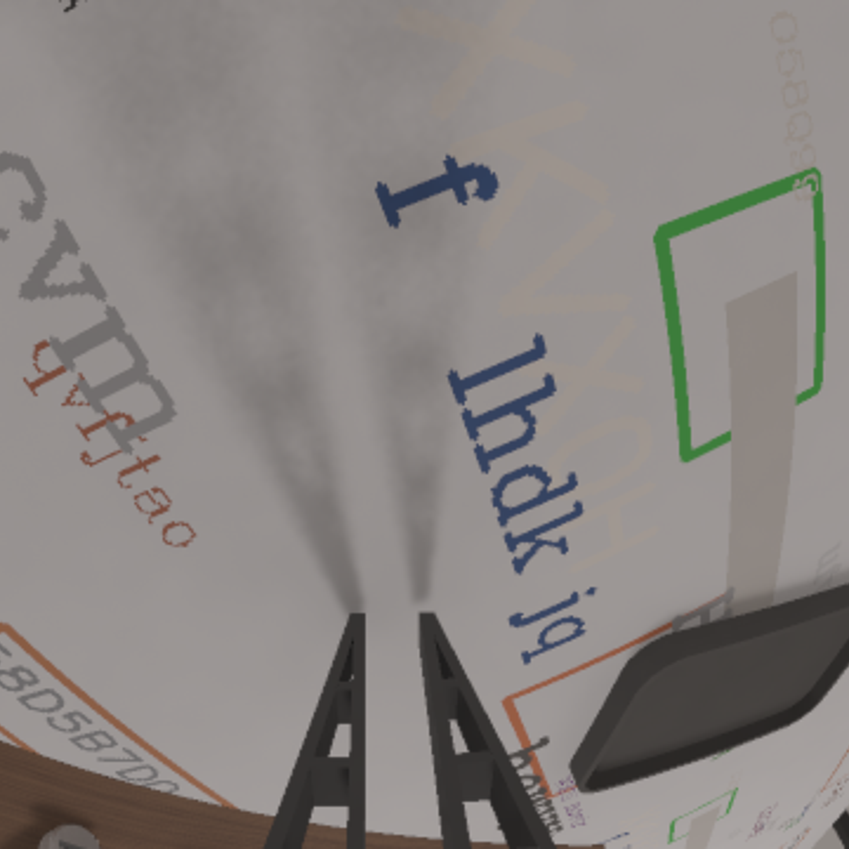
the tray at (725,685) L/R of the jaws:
right
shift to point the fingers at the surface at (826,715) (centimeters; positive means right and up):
26.7, -15.1
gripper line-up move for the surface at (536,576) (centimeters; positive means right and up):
3.7, 0.9
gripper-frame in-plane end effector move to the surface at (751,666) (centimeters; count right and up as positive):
14.6, -5.8
